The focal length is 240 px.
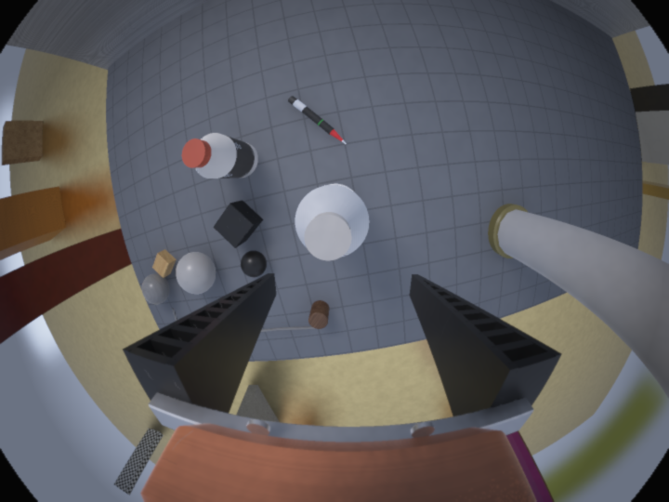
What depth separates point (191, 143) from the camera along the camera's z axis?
19.6cm

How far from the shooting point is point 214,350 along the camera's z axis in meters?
0.063

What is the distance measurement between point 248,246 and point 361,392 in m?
1.426

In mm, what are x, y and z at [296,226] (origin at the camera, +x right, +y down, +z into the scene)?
(-32, -21, 205)

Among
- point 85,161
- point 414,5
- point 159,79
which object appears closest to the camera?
point 414,5

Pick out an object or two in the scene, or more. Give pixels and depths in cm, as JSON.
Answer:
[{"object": "cylinder", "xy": [319, 314], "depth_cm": 34.0}, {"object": "block", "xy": [238, 223], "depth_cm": 30.2}, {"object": "ball", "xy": [253, 263], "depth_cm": 32.4}, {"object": "pen", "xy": [314, 117], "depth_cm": 29.1}, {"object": "bottle", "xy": [330, 227], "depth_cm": 15.0}]

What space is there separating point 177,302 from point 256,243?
0.726 ft

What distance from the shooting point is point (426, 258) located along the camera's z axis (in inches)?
13.89

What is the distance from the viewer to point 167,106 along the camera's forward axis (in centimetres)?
29.1

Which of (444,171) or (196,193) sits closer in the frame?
(444,171)

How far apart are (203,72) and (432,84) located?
1.180 ft

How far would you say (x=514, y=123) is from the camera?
0.281m

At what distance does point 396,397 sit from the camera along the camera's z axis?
140.0 centimetres

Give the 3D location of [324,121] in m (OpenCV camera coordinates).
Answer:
(-0.013, -0.175, 0.294)

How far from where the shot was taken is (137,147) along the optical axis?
0.311 meters

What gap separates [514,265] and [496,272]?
4.2 cm

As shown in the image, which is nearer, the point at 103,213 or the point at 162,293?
the point at 162,293

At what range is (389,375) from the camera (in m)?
1.336
